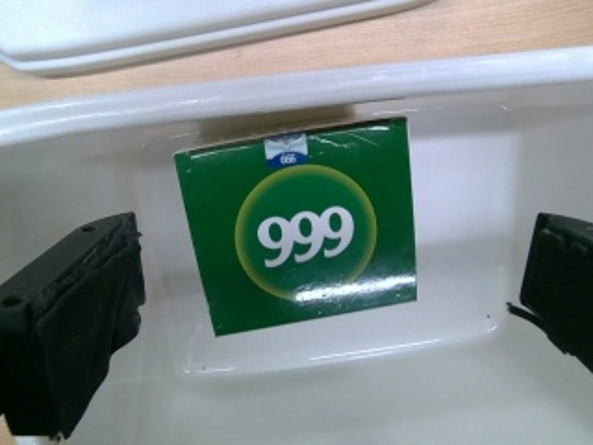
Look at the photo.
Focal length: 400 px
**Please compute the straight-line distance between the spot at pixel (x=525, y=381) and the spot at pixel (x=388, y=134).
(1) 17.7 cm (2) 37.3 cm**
1

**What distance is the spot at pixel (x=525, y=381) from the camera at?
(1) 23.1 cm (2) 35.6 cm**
1

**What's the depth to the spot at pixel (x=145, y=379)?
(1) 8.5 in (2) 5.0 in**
1

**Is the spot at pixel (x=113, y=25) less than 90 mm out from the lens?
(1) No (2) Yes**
1

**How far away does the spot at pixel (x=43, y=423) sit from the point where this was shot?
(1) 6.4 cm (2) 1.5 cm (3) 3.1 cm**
1

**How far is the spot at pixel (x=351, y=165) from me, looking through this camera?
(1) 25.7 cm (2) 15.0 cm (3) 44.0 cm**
2

